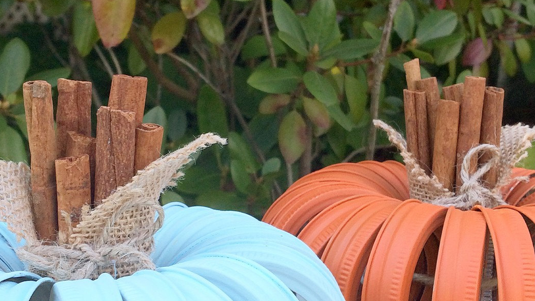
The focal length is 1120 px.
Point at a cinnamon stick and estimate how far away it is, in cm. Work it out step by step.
Position in the image: (43, 160)
Edge pixels: (40, 80), (46, 239)
Span in the image = √((46 − 40)² + (239 − 80)²) = 159 px
Real span ≈ 4.9 cm
Distance = focal length × real span ÷ span in the image = 1120 × 4.9 ÷ 159 = 34.5 cm
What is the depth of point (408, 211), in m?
0.409
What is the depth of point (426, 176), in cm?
43.4
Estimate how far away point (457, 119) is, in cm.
42.8
